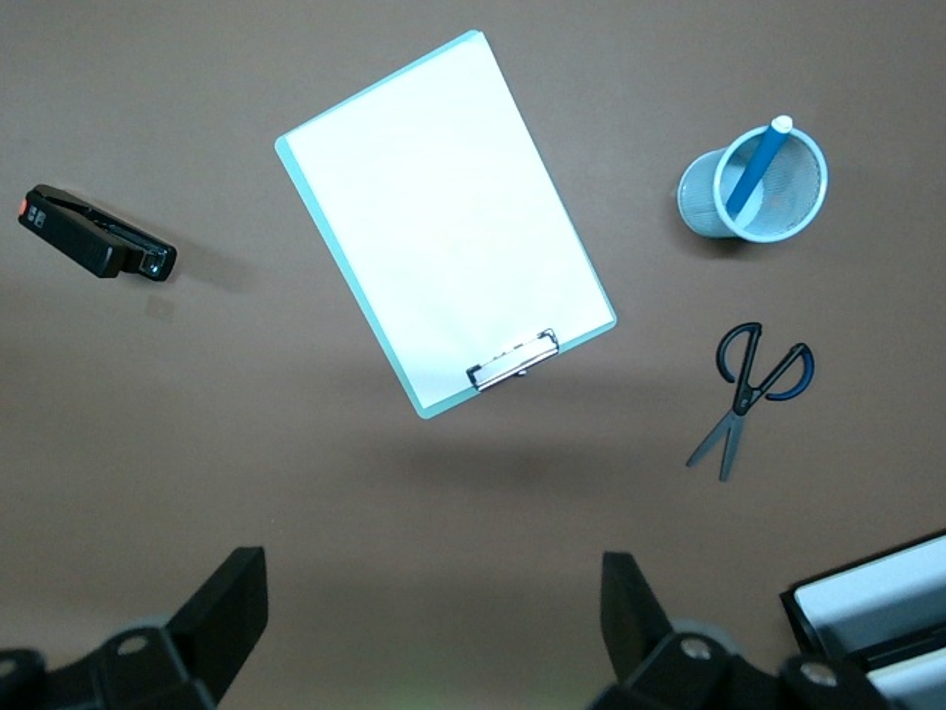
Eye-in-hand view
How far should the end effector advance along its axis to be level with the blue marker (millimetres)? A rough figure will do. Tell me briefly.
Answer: I'd say 284 millimeters.
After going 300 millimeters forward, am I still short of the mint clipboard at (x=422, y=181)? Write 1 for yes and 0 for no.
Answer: 1
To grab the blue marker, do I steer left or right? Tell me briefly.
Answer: Easy: right.
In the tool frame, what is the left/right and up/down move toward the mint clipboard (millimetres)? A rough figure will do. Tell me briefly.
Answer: Shift 38 millimeters to the left and 183 millimeters up.
